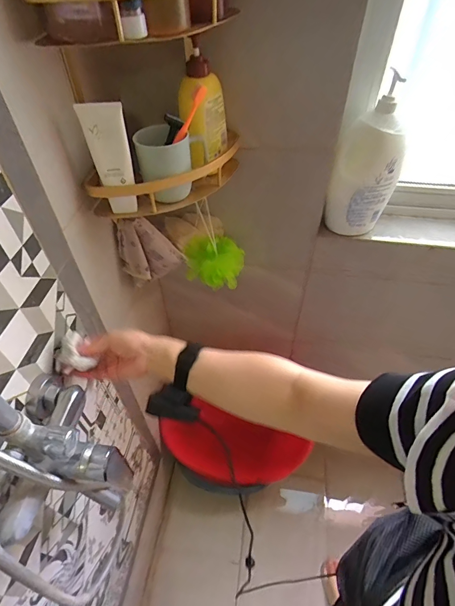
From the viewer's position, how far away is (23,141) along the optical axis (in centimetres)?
42.0

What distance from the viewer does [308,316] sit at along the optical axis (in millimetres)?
1068

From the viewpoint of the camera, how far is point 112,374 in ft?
1.758

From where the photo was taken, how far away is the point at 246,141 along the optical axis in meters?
0.664

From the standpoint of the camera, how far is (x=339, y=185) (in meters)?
0.708

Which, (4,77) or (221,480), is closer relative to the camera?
(4,77)

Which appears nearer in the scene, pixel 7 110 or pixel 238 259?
pixel 7 110

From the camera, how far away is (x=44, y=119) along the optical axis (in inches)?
17.76

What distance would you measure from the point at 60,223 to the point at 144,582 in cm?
114.5

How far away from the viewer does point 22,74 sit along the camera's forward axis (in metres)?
0.408

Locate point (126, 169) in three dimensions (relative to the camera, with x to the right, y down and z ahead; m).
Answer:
(-0.150, -0.199, 0.528)

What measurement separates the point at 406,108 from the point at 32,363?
738 mm

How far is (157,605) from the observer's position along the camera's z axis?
3.542ft

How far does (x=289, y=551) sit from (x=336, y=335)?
0.756 m

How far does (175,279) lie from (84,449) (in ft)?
1.922

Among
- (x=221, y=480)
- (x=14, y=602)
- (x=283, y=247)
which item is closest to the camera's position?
(x=14, y=602)

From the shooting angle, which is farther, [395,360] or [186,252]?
[395,360]

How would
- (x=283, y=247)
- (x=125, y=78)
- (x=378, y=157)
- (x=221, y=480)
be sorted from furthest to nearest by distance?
(x=221, y=480) → (x=283, y=247) → (x=378, y=157) → (x=125, y=78)

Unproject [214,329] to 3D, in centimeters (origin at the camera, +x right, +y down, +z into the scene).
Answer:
(-4.1, 8.6, 114.8)

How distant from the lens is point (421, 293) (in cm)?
92.3

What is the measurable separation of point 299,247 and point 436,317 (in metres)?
0.466

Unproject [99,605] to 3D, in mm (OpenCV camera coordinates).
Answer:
(-277, 654, 768)

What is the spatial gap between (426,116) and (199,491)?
1285 millimetres
